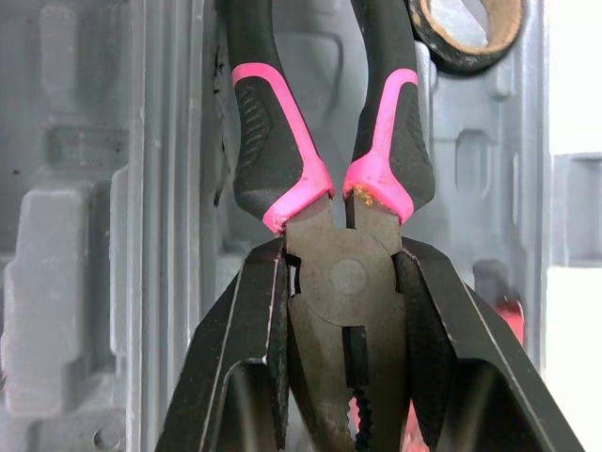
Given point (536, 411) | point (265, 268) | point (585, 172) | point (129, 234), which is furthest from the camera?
point (585, 172)

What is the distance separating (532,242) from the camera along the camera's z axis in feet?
0.43

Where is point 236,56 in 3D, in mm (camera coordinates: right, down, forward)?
(-16, -43, 93)

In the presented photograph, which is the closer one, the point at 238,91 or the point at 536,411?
the point at 536,411

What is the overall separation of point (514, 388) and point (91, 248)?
0.340 ft

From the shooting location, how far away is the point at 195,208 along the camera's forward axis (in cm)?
10.5

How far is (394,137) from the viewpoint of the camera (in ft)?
0.29

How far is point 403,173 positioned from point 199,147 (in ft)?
0.18

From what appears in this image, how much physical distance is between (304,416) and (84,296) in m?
0.07

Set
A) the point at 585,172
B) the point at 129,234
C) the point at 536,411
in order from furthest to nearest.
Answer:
the point at 585,172
the point at 129,234
the point at 536,411

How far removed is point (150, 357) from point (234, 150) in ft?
0.21

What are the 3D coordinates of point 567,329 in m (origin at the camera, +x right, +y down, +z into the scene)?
(0.100, 0.037, 0.135)

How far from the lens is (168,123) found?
0.340 feet

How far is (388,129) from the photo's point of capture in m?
0.09

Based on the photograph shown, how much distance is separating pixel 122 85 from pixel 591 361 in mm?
197

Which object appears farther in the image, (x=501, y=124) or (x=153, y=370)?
(x=501, y=124)

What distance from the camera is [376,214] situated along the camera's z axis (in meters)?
0.09

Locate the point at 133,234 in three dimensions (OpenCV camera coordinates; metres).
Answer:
(-0.046, 0.002, 0.101)

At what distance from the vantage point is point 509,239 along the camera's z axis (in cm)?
13.3

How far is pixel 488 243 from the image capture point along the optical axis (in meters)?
0.13

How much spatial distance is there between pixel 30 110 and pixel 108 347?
7.3 cm

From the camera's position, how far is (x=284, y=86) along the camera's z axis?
9.0 cm

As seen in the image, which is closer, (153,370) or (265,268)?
(265,268)
